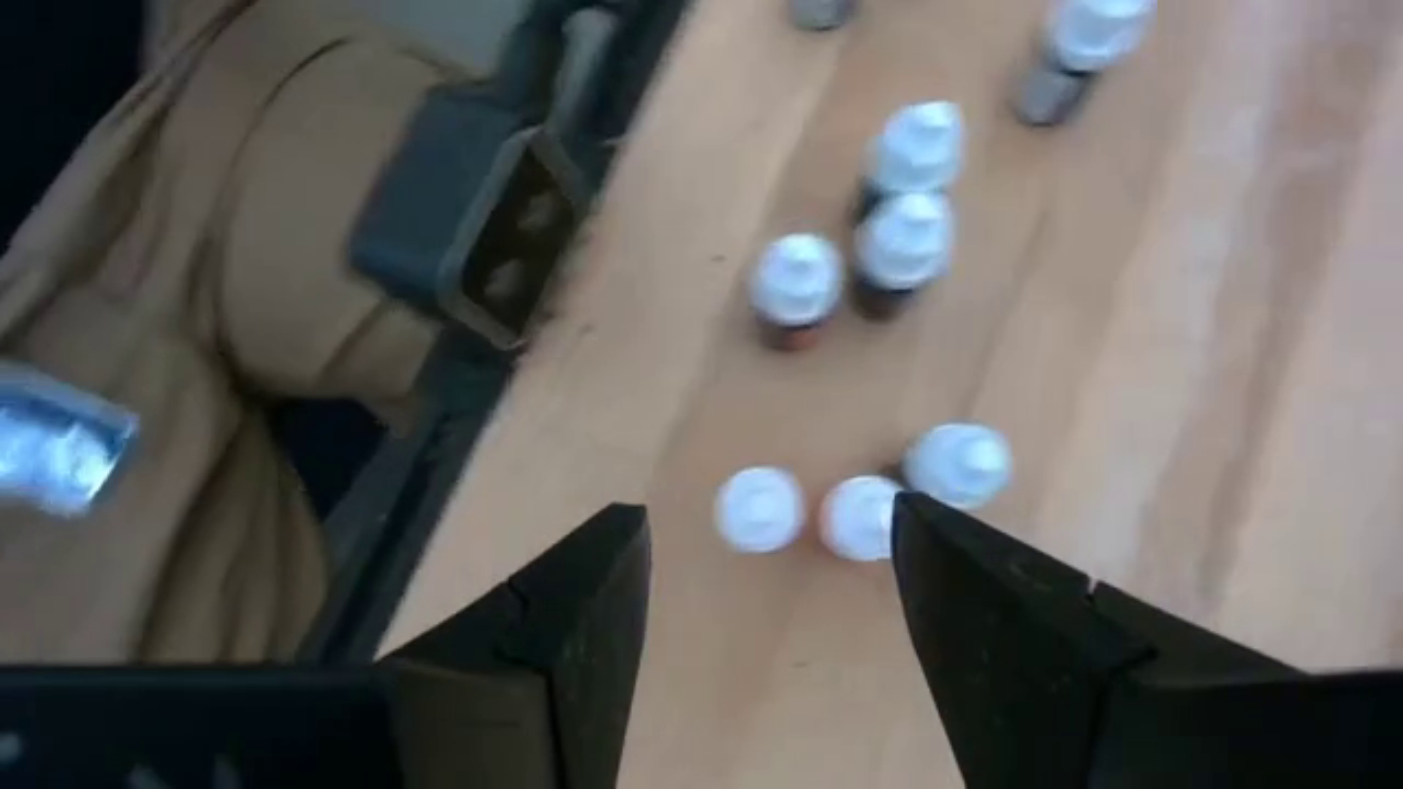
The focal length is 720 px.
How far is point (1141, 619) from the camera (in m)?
0.068
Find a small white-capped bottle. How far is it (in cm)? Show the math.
Position in the image: (956, 463)
Edges: (918, 440), (1004, 484)
Size in the image = √((1004 - 918)² + (484 - 440)²) = 97 px
True size ≈ 1.9 cm
Distance from the camera = focal length × true size / size in the image = 720 × 1.9 / 97 = 14.1 cm
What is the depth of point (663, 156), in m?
0.199
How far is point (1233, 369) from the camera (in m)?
0.180
